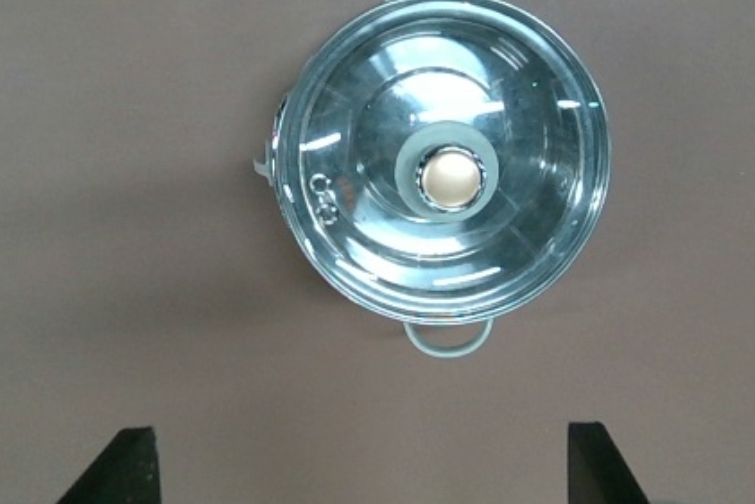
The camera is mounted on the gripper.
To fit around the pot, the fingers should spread 9.4 in.
